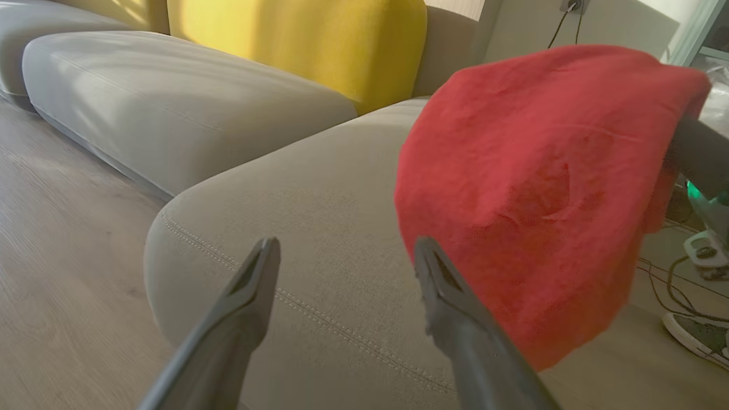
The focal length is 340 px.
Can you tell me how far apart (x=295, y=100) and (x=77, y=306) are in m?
0.69

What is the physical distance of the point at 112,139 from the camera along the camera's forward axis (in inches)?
36.21

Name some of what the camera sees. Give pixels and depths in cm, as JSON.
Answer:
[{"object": "sneaker", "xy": [713, 336], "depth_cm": 87.6}, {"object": "seat", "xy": [303, 196], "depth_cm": 50.8}, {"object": "red garment", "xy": [540, 189], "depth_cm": 14.6}]

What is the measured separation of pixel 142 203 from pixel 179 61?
441mm

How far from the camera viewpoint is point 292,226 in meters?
0.45

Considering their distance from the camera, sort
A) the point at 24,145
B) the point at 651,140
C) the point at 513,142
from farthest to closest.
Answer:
the point at 24,145 > the point at 513,142 > the point at 651,140

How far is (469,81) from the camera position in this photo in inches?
7.31

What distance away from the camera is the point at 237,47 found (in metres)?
1.32

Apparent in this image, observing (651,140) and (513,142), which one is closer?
(651,140)

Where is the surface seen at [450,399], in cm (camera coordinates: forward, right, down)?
(32.4, 8.2, 18.6)

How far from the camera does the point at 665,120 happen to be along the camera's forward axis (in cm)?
13.4

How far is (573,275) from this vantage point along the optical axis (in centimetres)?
13.8

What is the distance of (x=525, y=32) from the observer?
1.29 meters

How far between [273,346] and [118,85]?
86.5 cm

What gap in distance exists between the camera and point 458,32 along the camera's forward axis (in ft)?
3.85

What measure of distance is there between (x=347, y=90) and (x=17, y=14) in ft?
4.88

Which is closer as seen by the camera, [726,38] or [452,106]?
[452,106]

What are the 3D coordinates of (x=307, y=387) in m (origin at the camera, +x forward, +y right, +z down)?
(0.376, -0.064, 0.203)
